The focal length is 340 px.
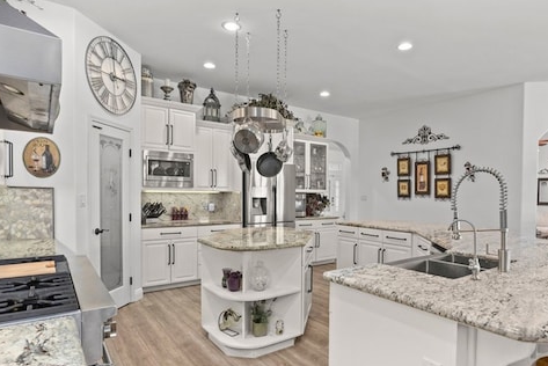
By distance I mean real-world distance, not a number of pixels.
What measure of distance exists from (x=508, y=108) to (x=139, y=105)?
5.09 meters

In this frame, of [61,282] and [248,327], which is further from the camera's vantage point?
[248,327]

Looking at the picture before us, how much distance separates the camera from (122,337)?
301 cm

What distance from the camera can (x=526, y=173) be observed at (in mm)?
4699

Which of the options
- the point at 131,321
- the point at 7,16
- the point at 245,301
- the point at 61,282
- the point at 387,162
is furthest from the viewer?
the point at 387,162

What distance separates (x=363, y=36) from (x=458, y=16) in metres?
0.86

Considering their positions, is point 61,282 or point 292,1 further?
point 292,1

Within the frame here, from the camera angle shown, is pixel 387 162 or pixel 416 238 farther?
pixel 387 162

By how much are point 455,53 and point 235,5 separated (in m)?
2.55

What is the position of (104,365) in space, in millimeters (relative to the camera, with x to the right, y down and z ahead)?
(-549, 595, 1126)

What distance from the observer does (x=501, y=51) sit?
3.73 metres

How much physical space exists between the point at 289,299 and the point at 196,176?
8.37 ft

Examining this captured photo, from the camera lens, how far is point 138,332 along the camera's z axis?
3.12m

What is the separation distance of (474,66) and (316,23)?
232 centimetres

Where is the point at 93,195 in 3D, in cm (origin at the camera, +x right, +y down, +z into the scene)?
(-175, 12, 340)

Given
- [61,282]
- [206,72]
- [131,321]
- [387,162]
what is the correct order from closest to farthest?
1. [61,282]
2. [131,321]
3. [206,72]
4. [387,162]

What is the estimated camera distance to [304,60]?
4154 millimetres

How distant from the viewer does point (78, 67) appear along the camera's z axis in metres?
3.19

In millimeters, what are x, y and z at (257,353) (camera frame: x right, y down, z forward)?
(-124, 1348, 2683)

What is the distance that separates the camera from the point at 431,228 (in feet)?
12.6

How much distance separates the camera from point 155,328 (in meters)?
3.22

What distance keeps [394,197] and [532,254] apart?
170 inches

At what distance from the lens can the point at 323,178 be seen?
20.7 feet
